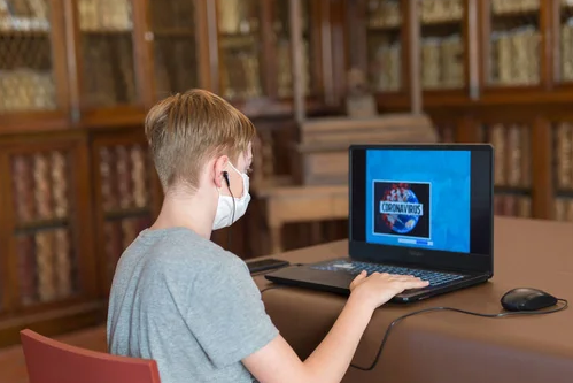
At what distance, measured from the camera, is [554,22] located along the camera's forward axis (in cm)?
446

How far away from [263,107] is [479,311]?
3.65 meters

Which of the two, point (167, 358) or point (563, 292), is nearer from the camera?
point (167, 358)

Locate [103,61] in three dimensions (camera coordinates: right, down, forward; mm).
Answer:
(-955, -679, 4422)

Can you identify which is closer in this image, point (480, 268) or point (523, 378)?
point (523, 378)

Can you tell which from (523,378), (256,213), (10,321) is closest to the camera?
(523,378)

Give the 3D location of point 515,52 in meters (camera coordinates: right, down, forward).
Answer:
(1.25, -0.76, 4.68)

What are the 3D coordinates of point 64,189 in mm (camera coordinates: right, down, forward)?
(-1141, -12, 4339)

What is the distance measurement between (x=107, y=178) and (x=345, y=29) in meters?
1.88

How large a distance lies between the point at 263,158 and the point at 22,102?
1581mm

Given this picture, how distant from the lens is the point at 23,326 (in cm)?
412

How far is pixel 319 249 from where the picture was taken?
2175 mm

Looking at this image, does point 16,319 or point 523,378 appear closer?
point 523,378

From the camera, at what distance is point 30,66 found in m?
4.15

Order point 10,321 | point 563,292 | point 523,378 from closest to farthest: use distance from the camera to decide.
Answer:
point 523,378 → point 563,292 → point 10,321

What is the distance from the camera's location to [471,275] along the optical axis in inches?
67.2

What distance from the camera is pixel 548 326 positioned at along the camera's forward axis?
1.40 meters

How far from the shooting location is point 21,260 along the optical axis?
418 centimetres

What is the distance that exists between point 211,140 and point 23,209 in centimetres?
300

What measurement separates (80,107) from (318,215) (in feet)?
4.35

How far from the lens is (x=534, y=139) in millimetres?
4628

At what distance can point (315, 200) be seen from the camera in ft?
13.9

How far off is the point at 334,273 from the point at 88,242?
2.85 metres
